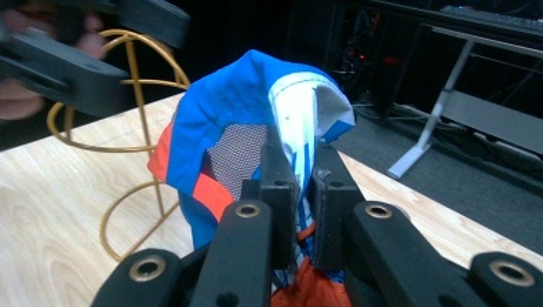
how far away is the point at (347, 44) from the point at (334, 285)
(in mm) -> 2048 millimeters.
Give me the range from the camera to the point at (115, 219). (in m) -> 0.412 meters.
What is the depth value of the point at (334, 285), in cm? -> 8.6 centimeters.
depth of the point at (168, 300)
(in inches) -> 2.0 inches.
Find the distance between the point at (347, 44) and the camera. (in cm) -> 193.5 centimeters.
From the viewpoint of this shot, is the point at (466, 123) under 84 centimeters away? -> No.
